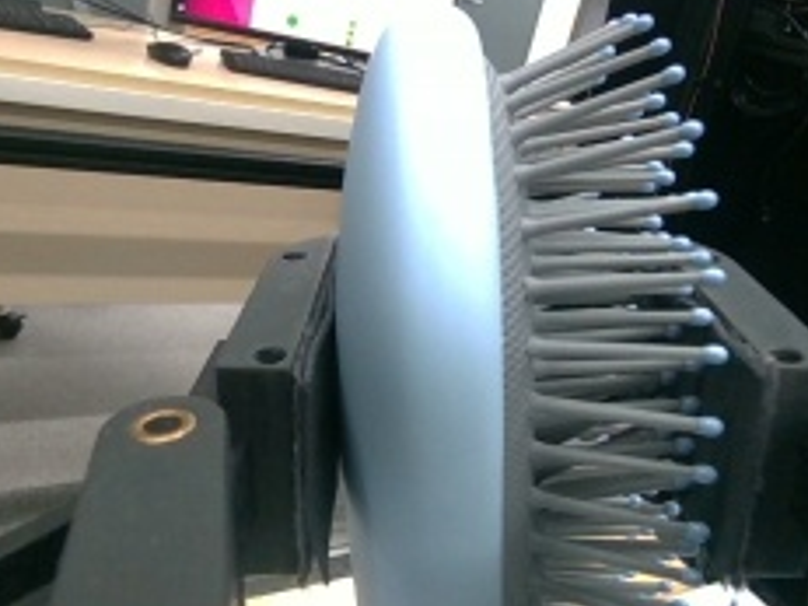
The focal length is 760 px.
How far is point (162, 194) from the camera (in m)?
1.315
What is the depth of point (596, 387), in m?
0.088
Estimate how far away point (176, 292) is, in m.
1.419
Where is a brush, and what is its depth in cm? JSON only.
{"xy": [522, 313], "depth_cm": 8.4}
